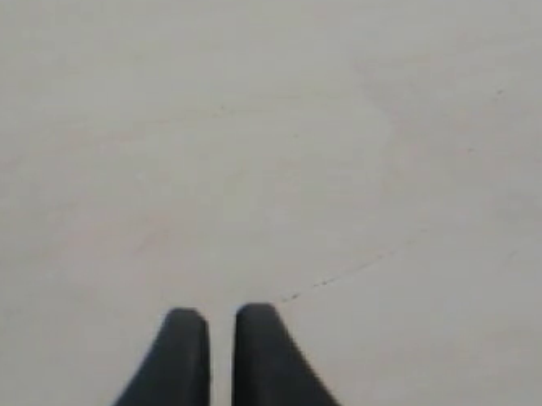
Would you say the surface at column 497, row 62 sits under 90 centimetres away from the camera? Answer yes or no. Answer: Yes.
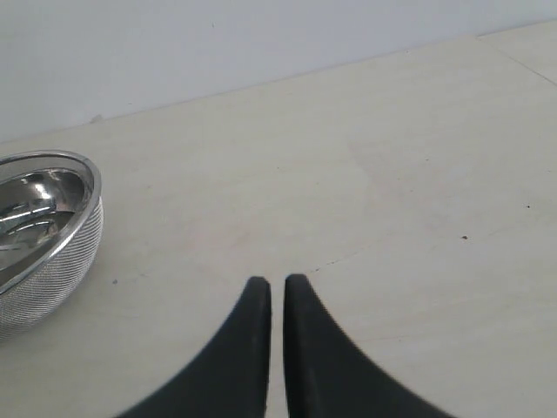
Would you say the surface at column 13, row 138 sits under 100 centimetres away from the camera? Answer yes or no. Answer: Yes.
